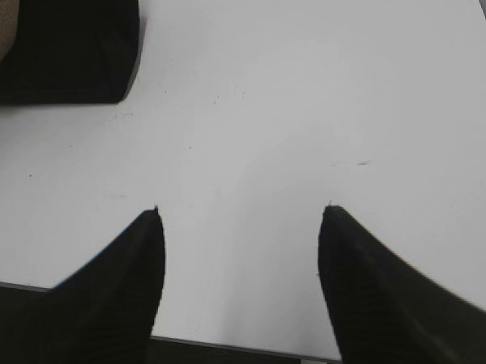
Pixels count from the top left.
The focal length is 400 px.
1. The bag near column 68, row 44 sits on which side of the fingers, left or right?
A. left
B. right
A. left
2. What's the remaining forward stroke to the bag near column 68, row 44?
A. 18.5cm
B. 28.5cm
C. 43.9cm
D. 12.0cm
B. 28.5cm
